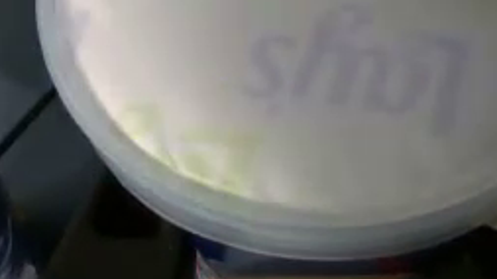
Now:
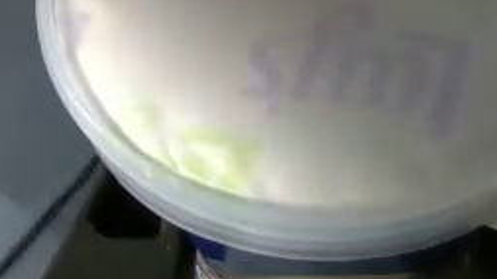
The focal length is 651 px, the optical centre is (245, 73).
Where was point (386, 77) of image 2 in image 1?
moved
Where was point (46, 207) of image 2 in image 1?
[45, 90]
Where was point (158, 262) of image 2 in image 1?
on the gripper
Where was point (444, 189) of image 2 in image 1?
on the gripper
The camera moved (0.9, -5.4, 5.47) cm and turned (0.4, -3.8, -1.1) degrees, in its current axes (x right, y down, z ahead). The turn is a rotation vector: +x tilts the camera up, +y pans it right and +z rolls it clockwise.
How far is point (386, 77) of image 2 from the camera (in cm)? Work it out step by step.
Same point in image 1: it moved, so can't triangulate
Depth by eye: about 7.3 cm
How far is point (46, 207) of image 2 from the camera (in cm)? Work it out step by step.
Same point in image 1: (45, 90)
Lens distortion: small
With the camera's turn undone = (45, 90) rotated by (-0.4, 3.8, 1.1) degrees = (91, 91)
Shift in y = 91 - 207 = -116 px
Pixels from centre = 91 - 73 = 18 px
Depth = (focal length * move down - pixels from centre * move ahead) / shift = (651 * (-5.4) - 18 * 5.47) / (-116) = (-3515.4 - 98.46) / (-116) = -3613.86 / (-116) = 31.2 cm
